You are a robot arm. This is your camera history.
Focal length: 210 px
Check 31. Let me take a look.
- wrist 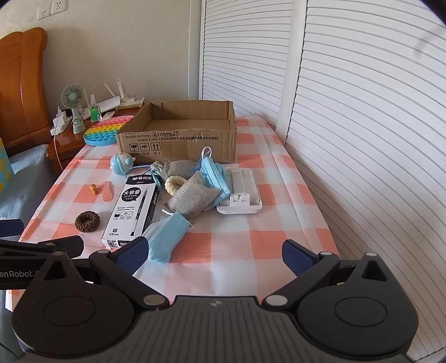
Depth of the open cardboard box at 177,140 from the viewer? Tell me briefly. Roughly 40.2 cm from the viewpoint.
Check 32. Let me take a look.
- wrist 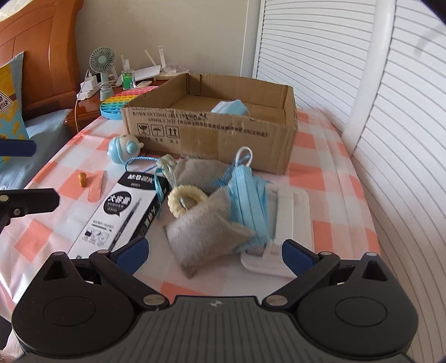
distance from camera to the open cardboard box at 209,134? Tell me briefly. 26.8 cm from the camera.
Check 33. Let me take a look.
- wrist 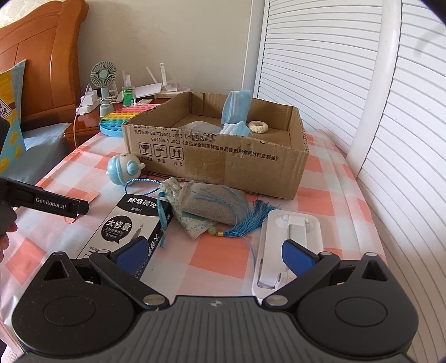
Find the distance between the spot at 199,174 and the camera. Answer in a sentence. Its depth is about 28.2 cm.
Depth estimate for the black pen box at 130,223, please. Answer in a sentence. I'd estimate 20.3 cm.
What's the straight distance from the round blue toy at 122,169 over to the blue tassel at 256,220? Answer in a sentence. I'd say 18.4 cm.
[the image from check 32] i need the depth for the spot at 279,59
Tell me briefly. Estimated at 67.6 cm.
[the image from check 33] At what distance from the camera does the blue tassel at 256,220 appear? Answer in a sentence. Its depth is about 23.9 cm.
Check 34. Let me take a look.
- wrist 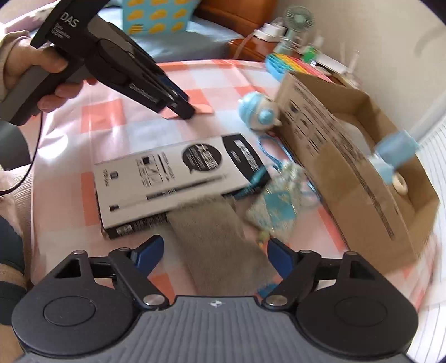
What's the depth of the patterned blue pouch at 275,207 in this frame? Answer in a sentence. The camera is 18.4 cm from the patterned blue pouch at 275,207.
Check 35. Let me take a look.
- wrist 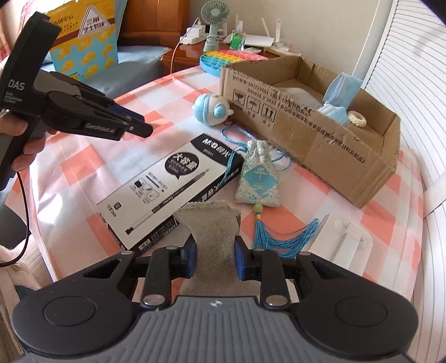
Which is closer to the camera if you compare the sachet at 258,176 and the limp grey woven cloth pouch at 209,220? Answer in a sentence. The limp grey woven cloth pouch is nearer the lens.
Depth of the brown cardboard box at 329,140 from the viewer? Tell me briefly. Somewhere near 19.9 cm.
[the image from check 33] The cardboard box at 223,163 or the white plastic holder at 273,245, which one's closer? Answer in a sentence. The white plastic holder is nearer.
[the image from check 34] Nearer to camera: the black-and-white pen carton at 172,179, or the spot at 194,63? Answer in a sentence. That would be the black-and-white pen carton at 172,179.
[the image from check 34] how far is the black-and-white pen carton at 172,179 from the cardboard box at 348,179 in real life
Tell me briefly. About 16.7 cm apart.
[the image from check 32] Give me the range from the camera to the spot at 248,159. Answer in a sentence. The camera is 22.3 cm from the spot at 248,159.
